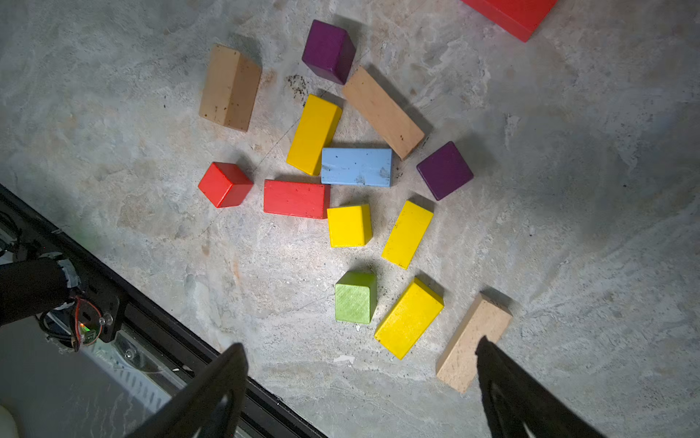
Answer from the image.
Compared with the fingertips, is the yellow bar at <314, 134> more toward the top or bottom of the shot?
Top
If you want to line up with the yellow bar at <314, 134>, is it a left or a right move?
Left
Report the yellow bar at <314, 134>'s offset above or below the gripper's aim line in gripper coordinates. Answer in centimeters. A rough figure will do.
Up 5 cm
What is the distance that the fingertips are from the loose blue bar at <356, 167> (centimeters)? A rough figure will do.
~14 cm
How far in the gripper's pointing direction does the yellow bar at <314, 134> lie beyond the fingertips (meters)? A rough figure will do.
~0.16 m
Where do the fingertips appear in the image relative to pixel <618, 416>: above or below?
Above
